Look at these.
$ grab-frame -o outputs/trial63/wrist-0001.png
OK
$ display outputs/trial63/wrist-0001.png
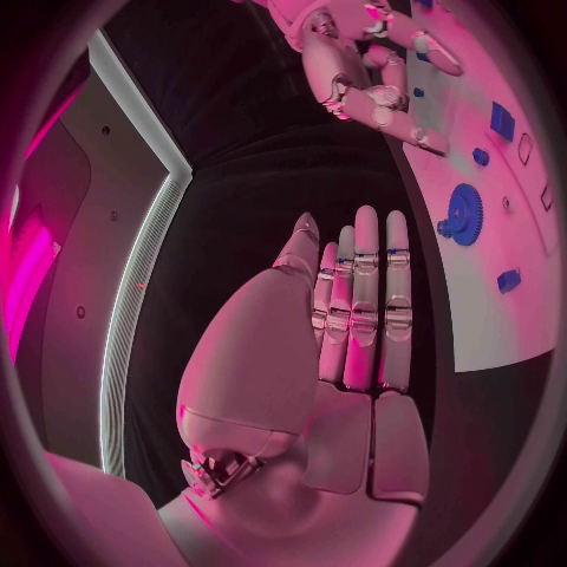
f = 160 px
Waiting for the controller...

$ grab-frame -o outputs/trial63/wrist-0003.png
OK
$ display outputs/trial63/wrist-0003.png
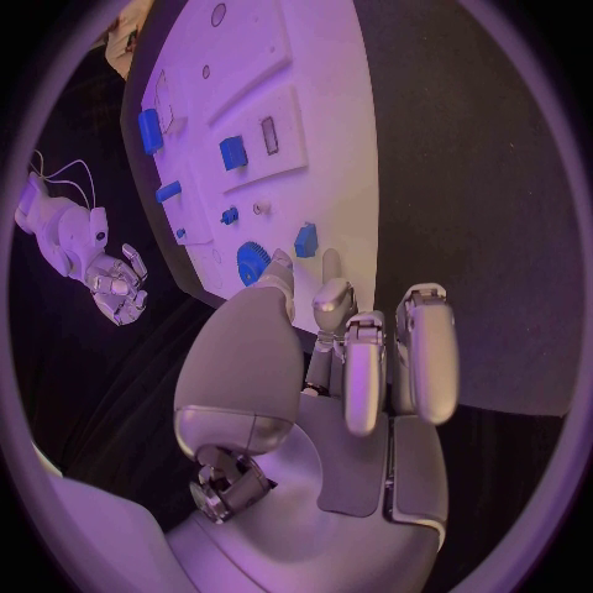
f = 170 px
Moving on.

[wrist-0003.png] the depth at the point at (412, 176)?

8.8 centimetres

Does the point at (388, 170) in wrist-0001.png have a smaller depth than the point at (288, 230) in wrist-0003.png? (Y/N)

N

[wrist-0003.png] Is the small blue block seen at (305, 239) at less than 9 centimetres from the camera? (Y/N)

N

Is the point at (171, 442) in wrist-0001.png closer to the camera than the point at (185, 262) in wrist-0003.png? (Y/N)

N

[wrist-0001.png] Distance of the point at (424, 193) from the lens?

23.7 centimetres

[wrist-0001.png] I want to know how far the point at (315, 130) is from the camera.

94.2 centimetres

